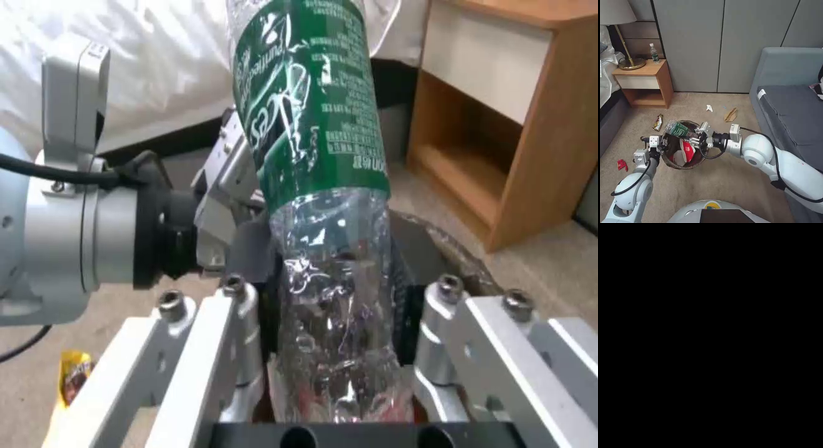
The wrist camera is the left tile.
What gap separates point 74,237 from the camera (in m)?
0.205

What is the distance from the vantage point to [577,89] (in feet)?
2.100

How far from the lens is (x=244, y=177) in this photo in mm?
232

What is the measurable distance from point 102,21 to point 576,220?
128.5 centimetres

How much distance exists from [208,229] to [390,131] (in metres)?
0.900

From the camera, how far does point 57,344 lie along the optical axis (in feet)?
2.397

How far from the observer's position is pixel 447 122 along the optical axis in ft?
3.480

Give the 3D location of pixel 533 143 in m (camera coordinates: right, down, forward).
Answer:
(0.523, -0.136, 0.671)

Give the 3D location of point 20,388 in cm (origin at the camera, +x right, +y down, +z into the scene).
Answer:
(-61.1, 27.0, 66.6)

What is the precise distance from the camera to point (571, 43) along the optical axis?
581 mm

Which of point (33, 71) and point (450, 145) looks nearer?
point (33, 71)

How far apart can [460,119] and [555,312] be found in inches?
22.60

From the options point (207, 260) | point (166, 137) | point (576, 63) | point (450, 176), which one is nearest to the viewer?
point (207, 260)

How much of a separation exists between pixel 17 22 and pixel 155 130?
28.6 cm

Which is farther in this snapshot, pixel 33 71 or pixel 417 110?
pixel 417 110

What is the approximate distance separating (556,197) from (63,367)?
48.60 inches

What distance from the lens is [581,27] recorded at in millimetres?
572

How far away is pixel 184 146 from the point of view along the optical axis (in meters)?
0.817

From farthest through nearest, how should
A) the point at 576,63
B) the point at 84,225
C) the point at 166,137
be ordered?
1. the point at 166,137
2. the point at 576,63
3. the point at 84,225

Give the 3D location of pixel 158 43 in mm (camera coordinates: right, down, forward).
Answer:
(-313, -303, 677)

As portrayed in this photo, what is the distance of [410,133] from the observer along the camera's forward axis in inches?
40.88

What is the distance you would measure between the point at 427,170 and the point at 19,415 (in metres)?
1.181
